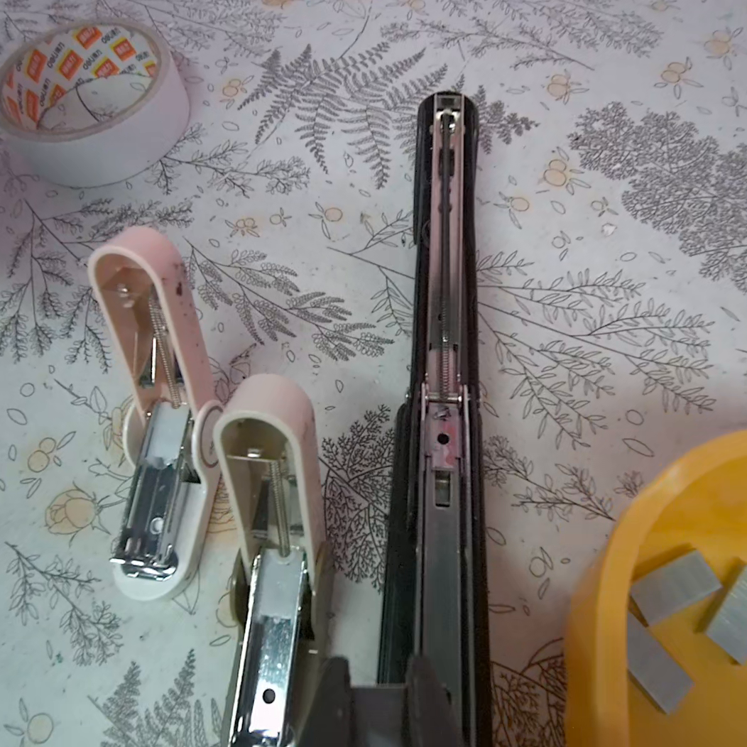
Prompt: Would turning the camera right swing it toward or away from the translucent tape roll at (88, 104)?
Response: Away from

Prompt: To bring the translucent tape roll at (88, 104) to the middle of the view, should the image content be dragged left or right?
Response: Right

